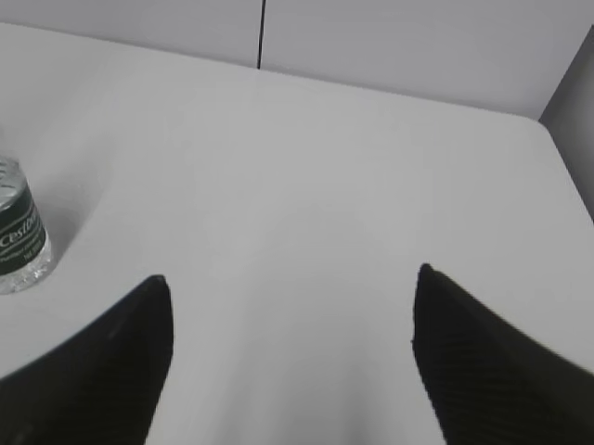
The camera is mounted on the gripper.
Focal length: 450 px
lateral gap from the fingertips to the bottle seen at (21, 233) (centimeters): left: 17.4
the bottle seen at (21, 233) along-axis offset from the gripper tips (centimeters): 16.8
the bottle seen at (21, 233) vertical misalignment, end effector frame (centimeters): down: 6.6
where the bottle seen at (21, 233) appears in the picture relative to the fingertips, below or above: above
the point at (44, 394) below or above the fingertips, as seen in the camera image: below
